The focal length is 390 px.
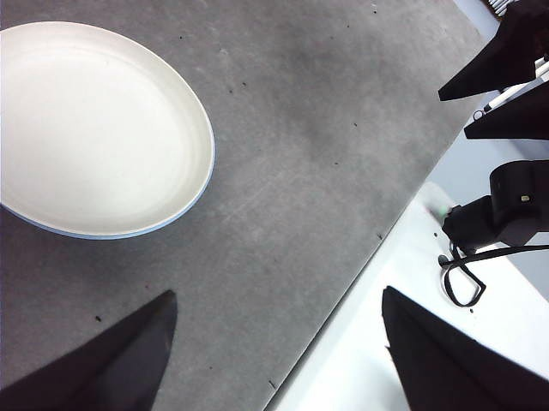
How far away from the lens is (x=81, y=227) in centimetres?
29.4

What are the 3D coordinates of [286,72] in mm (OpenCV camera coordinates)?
(7, -174, 508)

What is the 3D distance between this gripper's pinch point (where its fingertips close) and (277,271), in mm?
274

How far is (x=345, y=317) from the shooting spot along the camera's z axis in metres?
0.41

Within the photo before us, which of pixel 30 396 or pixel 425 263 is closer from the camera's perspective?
pixel 30 396

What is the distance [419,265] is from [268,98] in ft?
0.92

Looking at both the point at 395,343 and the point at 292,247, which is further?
the point at 292,247

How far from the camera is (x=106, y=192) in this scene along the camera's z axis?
324 millimetres

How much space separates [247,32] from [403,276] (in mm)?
362

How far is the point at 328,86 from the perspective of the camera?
0.54m

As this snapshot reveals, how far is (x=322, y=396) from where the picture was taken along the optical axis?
366 millimetres

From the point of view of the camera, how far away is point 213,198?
0.39 metres

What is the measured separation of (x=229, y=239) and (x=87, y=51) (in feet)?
0.69

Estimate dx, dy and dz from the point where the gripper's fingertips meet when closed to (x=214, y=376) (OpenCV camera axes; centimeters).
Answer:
(-5.7, 11.4, 20.6)

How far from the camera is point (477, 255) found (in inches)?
19.06

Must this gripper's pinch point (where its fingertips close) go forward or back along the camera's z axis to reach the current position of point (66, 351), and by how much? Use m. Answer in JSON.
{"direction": "forward", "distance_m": 0.163}

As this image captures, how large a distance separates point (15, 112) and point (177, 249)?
169 millimetres

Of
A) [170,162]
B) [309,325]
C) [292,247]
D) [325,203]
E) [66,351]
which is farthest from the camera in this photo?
[325,203]

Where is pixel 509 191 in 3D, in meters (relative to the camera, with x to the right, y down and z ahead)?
(0.253, -0.016, 0.432)

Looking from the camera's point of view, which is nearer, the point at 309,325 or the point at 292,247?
the point at 309,325

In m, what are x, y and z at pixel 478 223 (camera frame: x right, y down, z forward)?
(0.238, 0.021, 0.472)

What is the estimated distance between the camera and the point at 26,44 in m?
0.32

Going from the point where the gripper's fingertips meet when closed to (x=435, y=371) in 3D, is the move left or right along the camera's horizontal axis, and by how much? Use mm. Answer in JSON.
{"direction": "right", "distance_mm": 33}

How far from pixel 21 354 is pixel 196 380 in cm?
12.9

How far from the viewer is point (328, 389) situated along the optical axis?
1.218ft

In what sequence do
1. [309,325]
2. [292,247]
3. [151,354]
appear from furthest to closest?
[292,247]
[309,325]
[151,354]

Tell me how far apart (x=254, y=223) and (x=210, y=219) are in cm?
4.7
